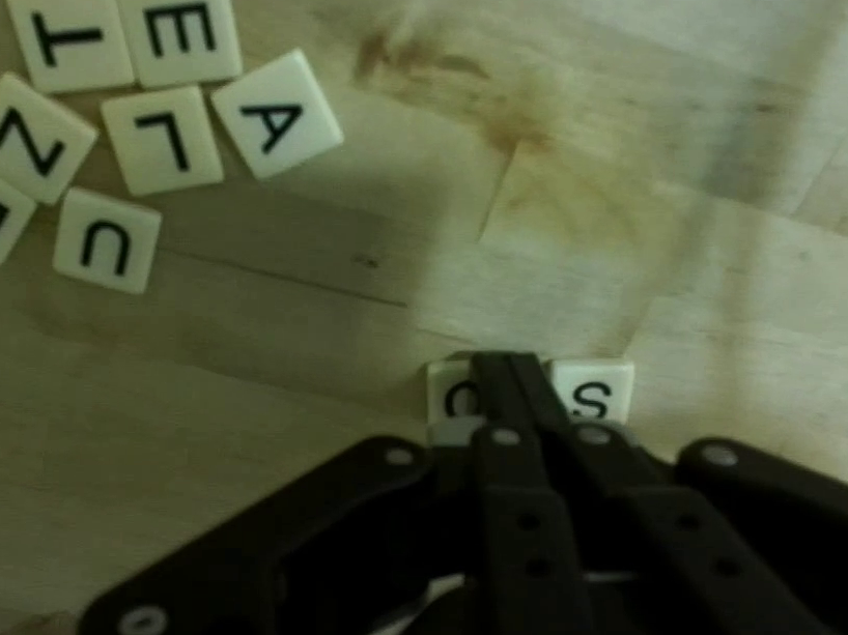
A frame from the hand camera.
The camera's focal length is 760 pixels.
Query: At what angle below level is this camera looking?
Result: 60 degrees.
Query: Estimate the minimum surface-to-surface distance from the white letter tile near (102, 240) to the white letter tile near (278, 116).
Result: 22 mm.
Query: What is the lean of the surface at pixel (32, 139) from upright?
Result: 89 degrees.
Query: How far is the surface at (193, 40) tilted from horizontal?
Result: 1 degree.
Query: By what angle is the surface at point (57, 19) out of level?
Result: 2 degrees.
